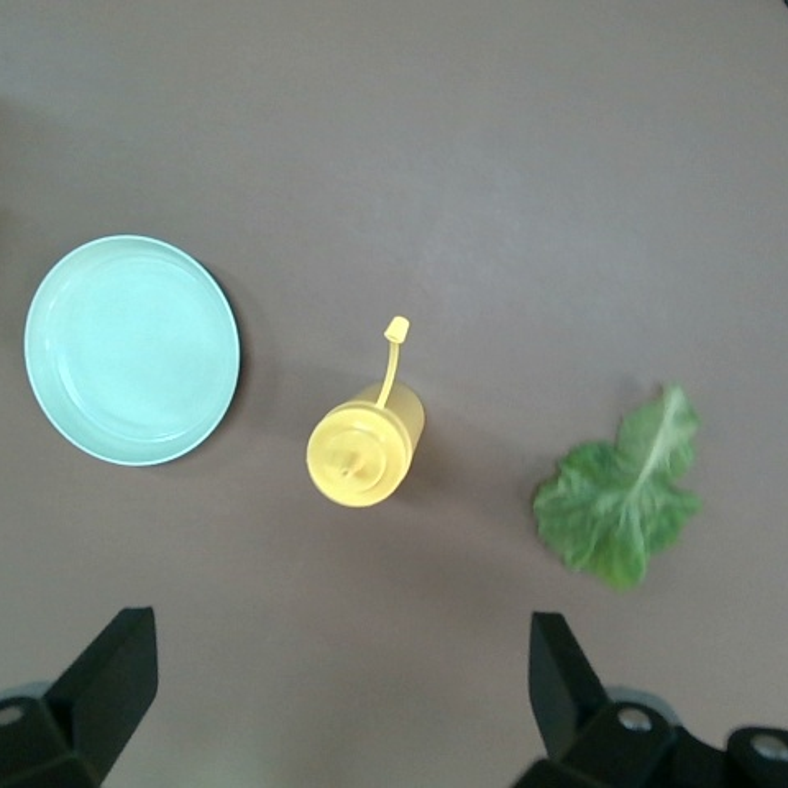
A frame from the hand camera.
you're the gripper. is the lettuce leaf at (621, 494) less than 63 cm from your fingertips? yep
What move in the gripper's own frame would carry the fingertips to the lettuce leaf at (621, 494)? 19.9 cm right, then 5.9 cm down, then 34.0 cm forward
